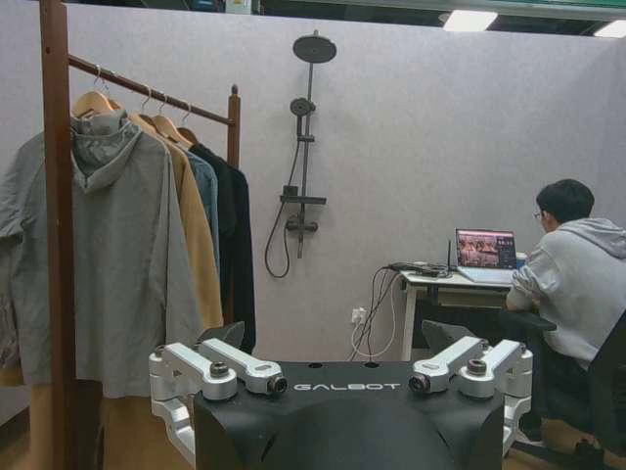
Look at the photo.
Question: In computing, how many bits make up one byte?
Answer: Eight bits

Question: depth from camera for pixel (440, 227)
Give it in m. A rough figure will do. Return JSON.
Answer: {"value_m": 2.4}

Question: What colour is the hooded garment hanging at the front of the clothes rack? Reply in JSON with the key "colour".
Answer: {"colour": "grey"}

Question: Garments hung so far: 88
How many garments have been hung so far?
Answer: 88 garments

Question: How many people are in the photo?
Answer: One person

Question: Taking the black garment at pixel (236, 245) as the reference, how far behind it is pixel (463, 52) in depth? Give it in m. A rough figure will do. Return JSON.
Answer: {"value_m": 1.1}

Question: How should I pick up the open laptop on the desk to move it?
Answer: Close the lid, then lift it by the base with both hands

